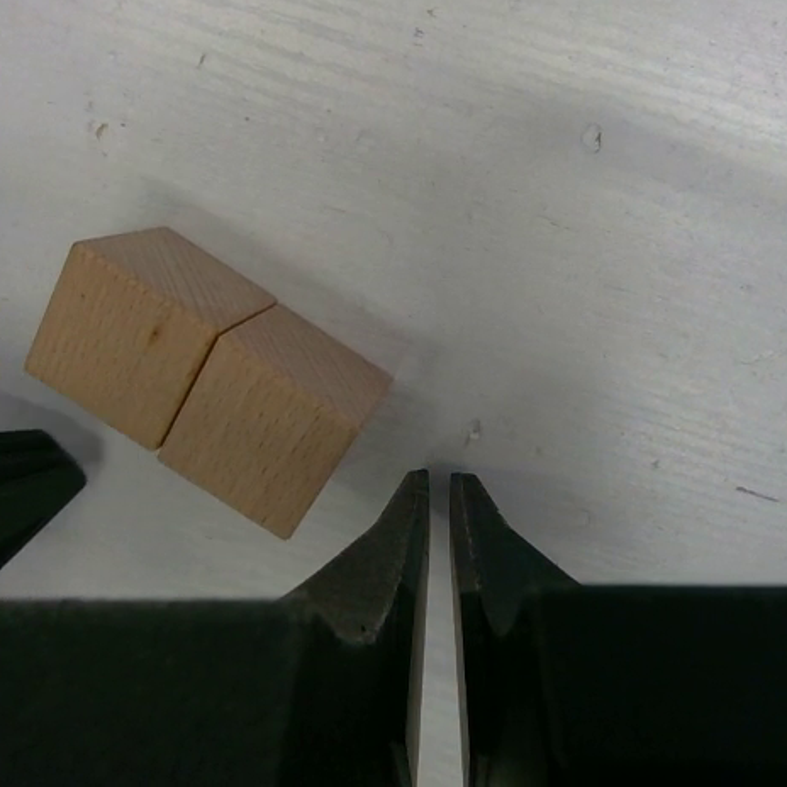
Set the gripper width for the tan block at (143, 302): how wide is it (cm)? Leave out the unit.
2.9

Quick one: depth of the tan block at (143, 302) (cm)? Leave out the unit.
11.7

